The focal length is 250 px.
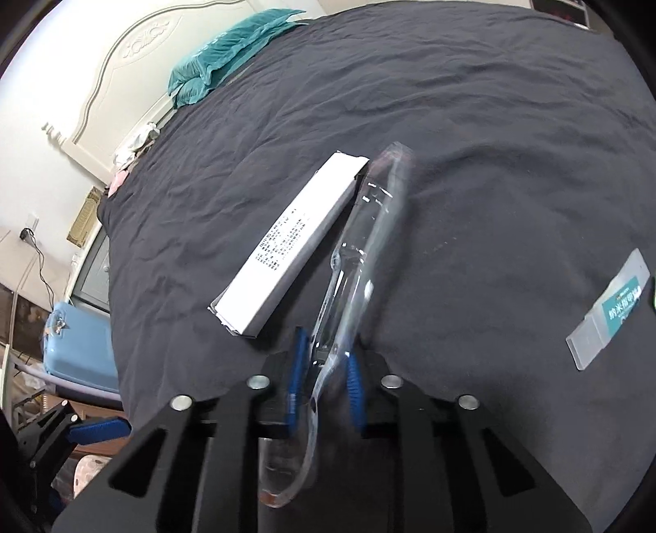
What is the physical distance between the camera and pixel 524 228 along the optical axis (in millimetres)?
93

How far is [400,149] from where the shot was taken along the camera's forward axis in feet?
0.49

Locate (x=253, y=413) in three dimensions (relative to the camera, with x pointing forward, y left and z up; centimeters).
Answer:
(6.5, 2.0, -4.1)

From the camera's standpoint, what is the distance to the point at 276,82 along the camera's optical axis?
35.5 centimetres

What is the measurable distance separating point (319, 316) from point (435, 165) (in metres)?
0.11

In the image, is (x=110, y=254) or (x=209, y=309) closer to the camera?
(x=209, y=309)

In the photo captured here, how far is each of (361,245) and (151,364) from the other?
0.20 m

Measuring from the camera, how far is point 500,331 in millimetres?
84

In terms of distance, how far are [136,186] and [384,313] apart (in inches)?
30.30

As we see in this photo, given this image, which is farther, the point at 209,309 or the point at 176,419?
the point at 209,309

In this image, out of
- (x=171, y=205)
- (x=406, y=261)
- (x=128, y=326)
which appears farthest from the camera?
(x=171, y=205)

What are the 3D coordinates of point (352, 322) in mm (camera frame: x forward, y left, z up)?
(111, -13, -21)

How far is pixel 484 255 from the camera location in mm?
99

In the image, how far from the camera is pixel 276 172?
0.656 feet

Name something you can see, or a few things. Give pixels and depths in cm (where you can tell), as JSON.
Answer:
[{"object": "white box", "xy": [291, 242], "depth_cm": 12.8}, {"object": "teal wrapper", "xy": [611, 304]}, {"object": "blue case", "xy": [78, 349]}, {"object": "white headboard", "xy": [123, 74]}, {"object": "teal pillow", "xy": [230, 49]}]

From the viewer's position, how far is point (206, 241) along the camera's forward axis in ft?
0.67

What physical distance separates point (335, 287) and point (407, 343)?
4.2cm

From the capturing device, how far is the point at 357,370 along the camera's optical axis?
86 millimetres
